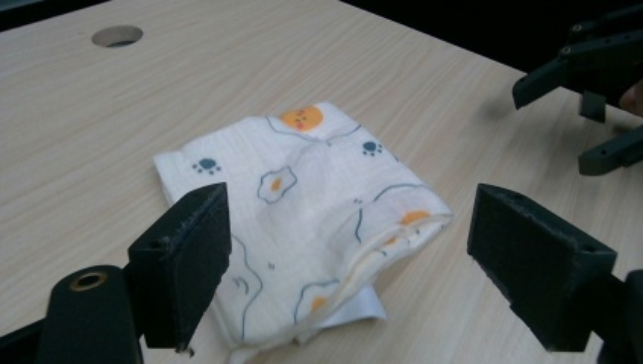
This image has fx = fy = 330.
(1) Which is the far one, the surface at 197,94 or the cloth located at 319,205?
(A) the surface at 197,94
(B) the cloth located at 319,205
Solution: A
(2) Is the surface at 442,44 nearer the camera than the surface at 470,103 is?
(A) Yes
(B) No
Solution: B
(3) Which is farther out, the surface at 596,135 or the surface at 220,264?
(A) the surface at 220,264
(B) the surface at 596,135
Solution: B
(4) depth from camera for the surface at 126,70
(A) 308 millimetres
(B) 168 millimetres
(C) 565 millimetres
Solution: A
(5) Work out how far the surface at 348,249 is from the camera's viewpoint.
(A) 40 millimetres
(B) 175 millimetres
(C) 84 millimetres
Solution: B
